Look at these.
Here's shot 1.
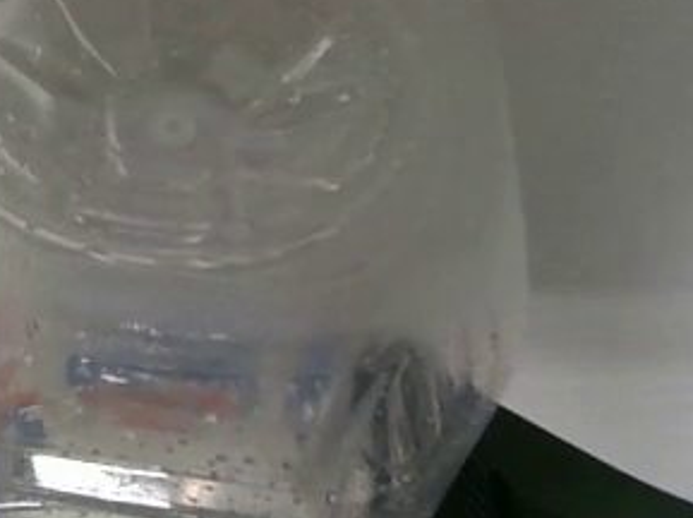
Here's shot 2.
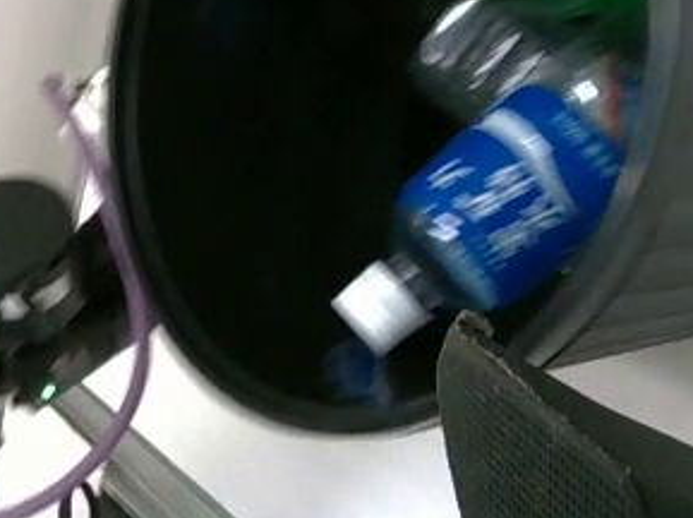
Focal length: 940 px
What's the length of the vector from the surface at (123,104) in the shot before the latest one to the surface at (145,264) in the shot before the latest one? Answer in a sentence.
The distance is about 0.020 m.
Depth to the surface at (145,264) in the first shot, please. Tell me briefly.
Estimated at 0.114 m.
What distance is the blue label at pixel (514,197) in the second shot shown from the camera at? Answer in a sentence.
It's 0.352 m away.
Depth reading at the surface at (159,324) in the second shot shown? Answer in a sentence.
That's 0.381 m.
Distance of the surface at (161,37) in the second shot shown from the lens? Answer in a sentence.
It's roughly 0.390 m from the lens.
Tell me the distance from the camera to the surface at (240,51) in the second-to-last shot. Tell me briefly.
Around 0.111 m.
